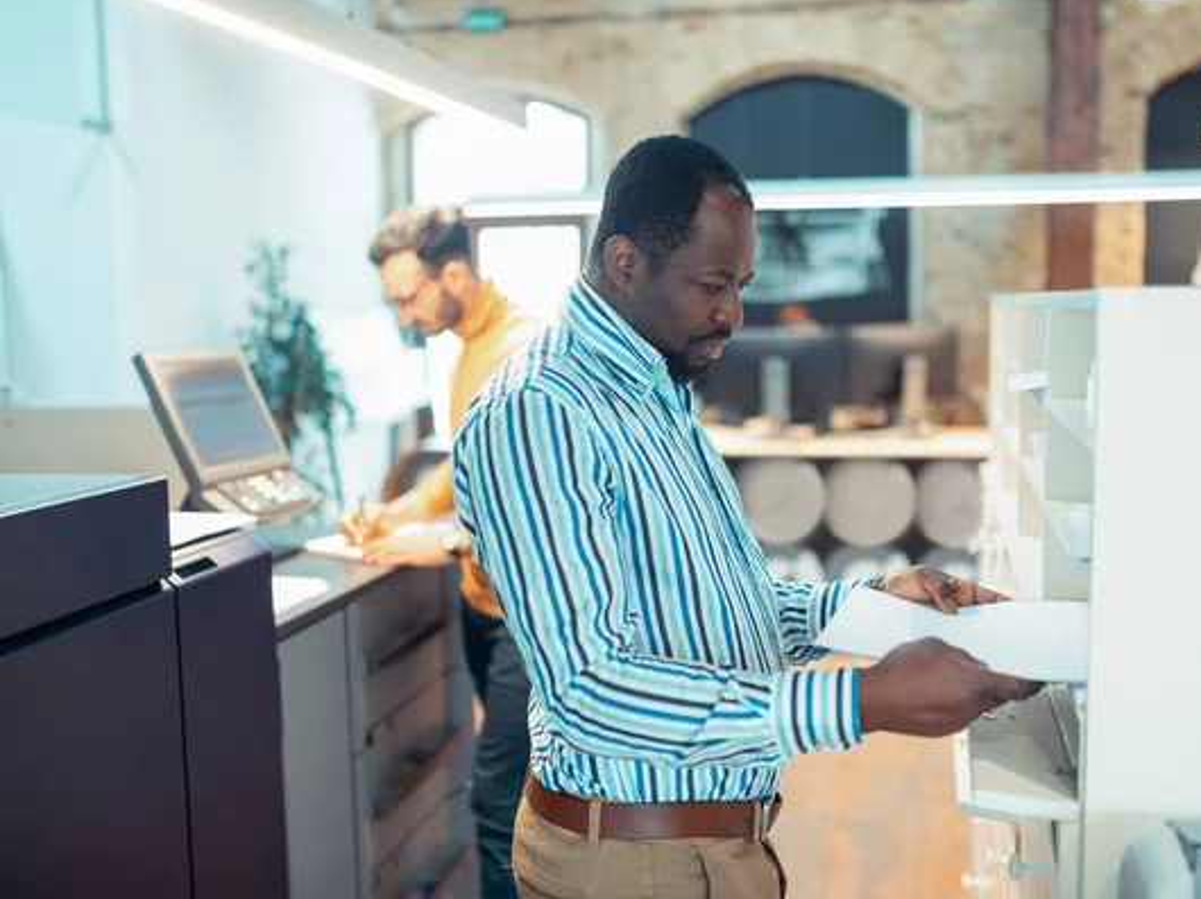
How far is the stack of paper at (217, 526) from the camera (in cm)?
172.8
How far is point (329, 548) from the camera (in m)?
2.62
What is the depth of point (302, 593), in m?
2.26
